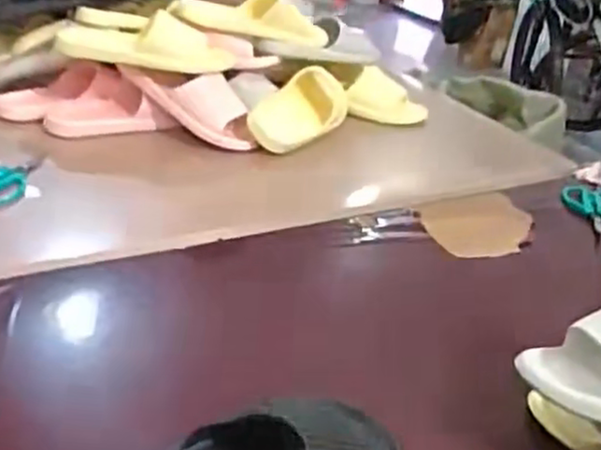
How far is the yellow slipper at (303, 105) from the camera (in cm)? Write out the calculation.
Edge pixels: (258, 145), (340, 83)
Real span parallel to the image plane ≈ 17.4 cm
Span in pixels = √((340 - 258)² + (145 - 83)²) = 103 px
Focal length ≈ 690 px
Distance from the camera = focal length × real span / span in pixels = 690 × 17.4 / 103 = 116.6 cm
